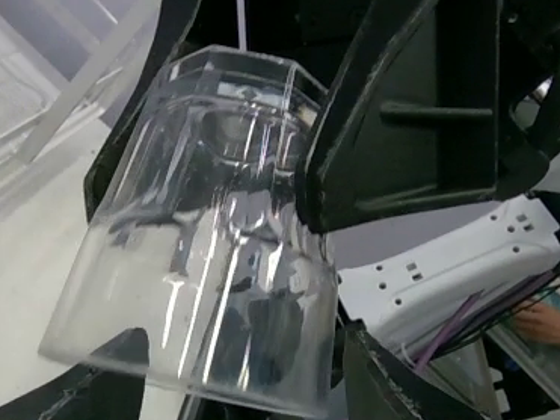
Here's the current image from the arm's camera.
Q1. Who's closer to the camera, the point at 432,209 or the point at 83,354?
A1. point at 83,354

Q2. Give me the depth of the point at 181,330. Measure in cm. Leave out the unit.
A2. 9.9

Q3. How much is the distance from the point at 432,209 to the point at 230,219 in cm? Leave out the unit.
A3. 6.8

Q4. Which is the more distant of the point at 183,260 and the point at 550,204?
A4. point at 550,204

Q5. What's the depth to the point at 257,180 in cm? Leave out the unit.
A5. 11.5

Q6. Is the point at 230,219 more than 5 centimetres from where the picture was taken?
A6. Yes

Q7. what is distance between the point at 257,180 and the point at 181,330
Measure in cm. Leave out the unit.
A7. 3.3

